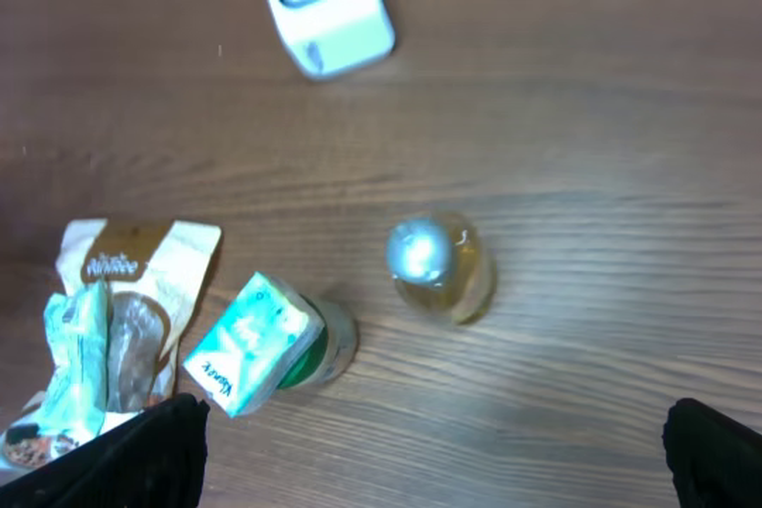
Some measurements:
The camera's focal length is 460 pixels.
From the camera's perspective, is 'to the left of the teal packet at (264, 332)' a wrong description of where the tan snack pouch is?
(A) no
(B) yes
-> (A) no
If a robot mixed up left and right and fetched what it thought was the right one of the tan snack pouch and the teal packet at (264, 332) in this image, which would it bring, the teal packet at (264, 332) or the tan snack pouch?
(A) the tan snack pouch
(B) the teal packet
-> (A) the tan snack pouch
